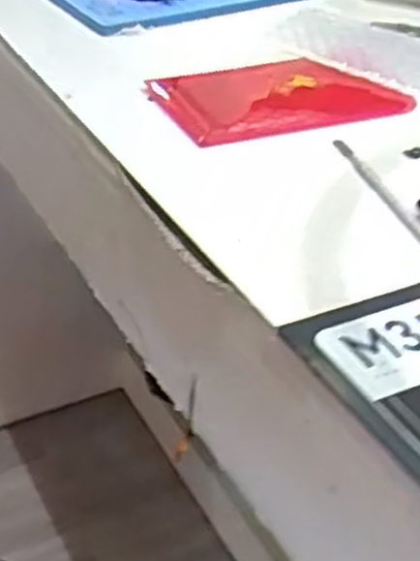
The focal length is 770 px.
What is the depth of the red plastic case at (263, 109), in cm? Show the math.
Opposite edges: (146, 83), (414, 107)
Physical size ≈ 17.8 cm
Apparent size = √((414 − 146)² + (107 − 83)²) = 269 px
Depth = focal length × physical size ÷ apparent size = 770 × 17.8 ÷ 269 = 51.0 cm
